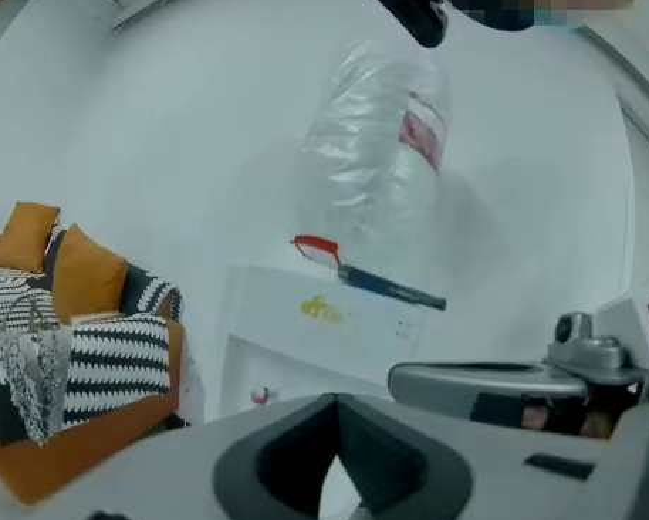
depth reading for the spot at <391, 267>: 13 inches
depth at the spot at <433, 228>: 21 inches
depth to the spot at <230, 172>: 26 inches
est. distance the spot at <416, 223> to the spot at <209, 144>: 30 inches
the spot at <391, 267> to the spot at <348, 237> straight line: 3 inches
